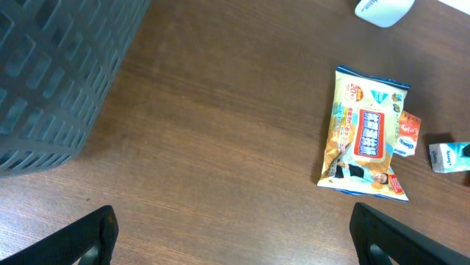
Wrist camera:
Operator: Could you tell me the side and height adjustment to line the gripper up with the dark basket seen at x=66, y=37?
Robot: 13.2 centimetres left, then 5.8 centimetres up
Operator: Tell me how much farther the gripper must advance to line up with the yellow snack bag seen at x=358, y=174.
Robot: 24.3 centimetres
Operator: Is the gripper going to be short of the dark basket even after moving 7 centimetres in the direction it points? Answer yes or no.
Robot: Yes
Operator: how much do we shift the wrist sideways to center the fingers on the yellow snack bag
Robot: 19.7 centimetres right
